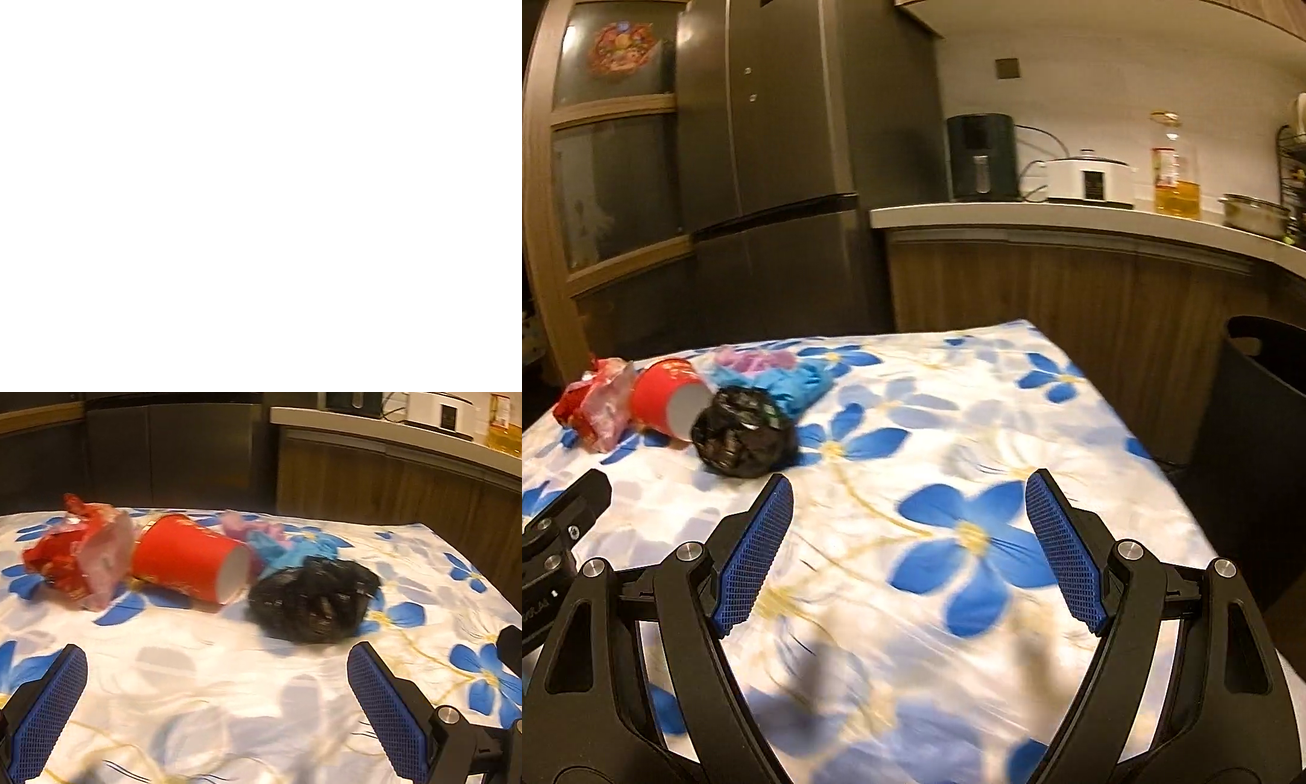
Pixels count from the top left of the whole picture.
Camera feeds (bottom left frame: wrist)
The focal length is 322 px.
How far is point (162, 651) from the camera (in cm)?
21.8
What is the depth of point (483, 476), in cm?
62.0
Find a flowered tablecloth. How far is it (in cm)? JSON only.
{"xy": [198, 720], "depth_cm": 16.8}
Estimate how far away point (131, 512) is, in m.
0.487
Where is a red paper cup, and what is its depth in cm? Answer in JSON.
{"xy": [191, 559], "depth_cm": 25.2}
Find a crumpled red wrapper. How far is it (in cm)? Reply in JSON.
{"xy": [74, 554], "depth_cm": 23.7}
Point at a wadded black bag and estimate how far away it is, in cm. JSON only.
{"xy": [315, 603], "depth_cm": 21.3}
